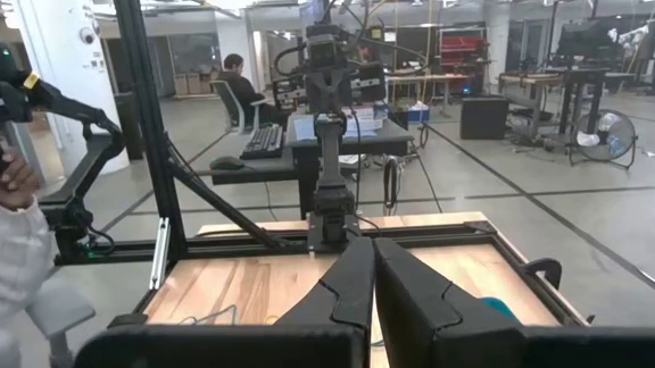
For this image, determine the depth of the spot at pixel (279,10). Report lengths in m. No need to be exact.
3.95 metres
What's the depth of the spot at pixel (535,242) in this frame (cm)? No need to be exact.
250 centimetres
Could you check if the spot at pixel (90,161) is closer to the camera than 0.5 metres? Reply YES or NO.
NO
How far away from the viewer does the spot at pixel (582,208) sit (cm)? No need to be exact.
295 centimetres
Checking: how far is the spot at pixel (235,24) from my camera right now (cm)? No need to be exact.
383 centimetres
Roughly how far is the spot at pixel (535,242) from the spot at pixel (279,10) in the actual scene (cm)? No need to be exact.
332 centimetres
